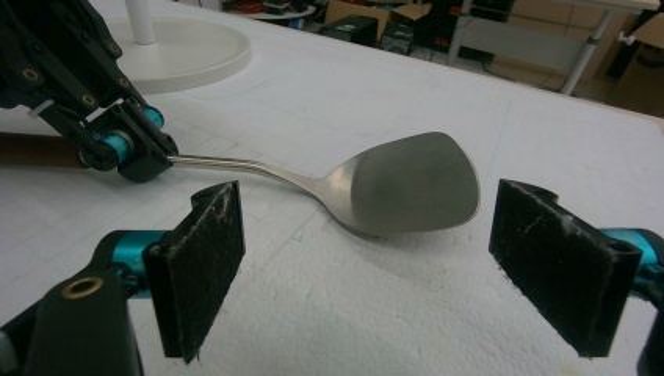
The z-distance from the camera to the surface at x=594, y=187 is 22.0 centimetres.
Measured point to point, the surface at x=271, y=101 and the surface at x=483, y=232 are 19.1 centimetres apart.
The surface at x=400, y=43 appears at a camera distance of 168.9 centimetres.
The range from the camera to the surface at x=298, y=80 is 32.1 centimetres.
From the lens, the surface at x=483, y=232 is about 17.8 centimetres away.
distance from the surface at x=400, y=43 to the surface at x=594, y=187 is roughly 164.4 centimetres
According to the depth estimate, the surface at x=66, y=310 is 5.1 centimetres from the camera.
